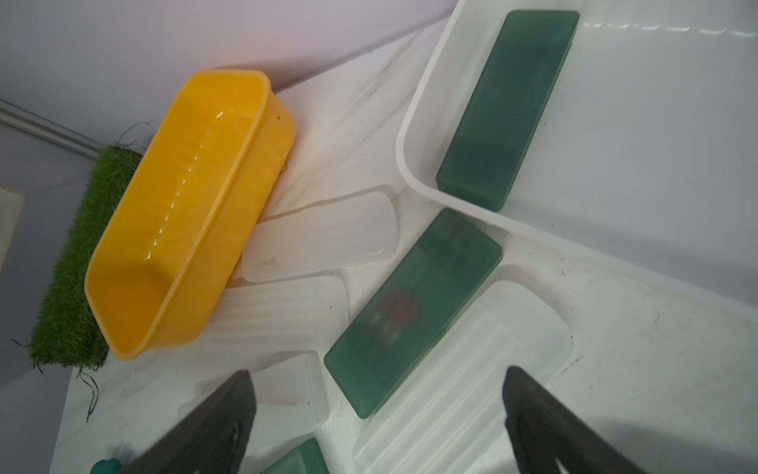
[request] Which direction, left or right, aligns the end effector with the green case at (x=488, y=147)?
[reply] Right for the green case at (x=488, y=147).
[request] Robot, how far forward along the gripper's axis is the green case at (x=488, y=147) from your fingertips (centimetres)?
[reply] Looks like 19.9 centimetres.
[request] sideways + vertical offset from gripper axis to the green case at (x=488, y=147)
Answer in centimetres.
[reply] The gripper should go 10.6 centimetres right and 4.2 centimetres up.
